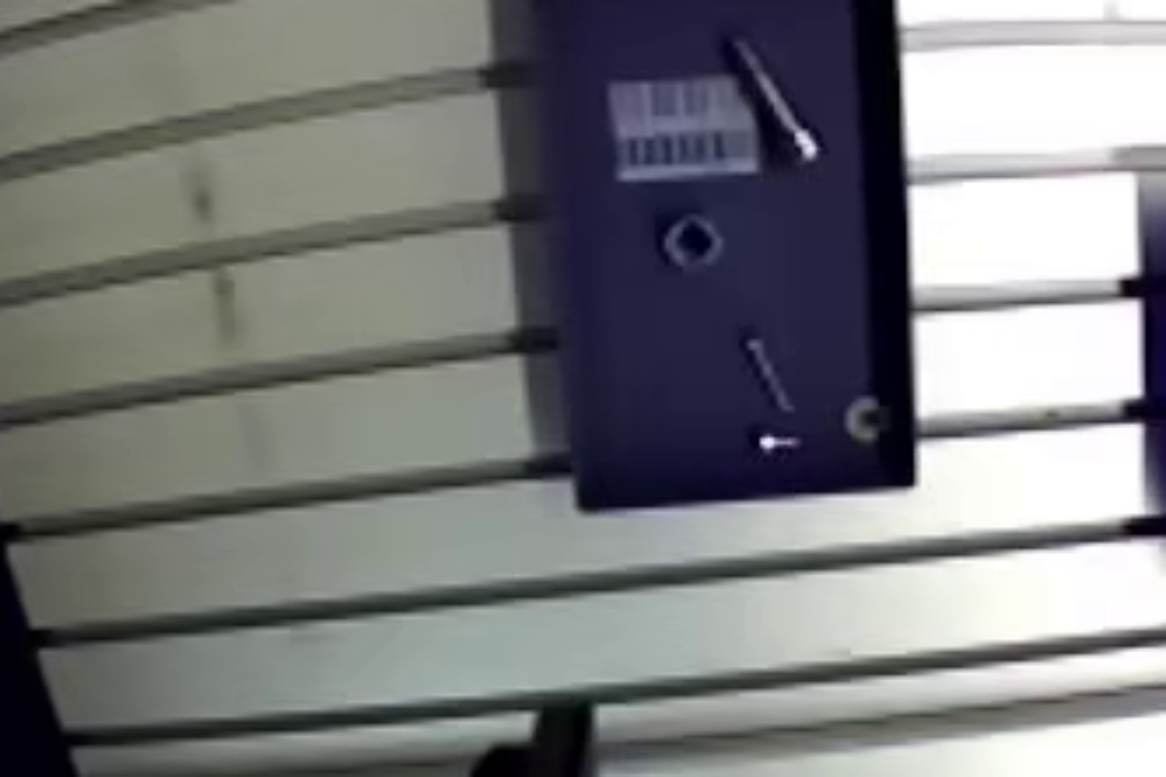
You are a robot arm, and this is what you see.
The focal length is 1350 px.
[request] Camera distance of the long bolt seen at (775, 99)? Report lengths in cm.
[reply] 44.7
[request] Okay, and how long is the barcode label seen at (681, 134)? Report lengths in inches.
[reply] 2.1
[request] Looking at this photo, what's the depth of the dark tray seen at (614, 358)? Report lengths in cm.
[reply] 49.1
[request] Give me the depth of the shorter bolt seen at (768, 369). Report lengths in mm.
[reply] 490
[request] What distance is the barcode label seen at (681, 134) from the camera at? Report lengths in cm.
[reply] 46.0
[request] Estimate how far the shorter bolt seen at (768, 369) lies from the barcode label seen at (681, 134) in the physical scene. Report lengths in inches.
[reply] 3.6
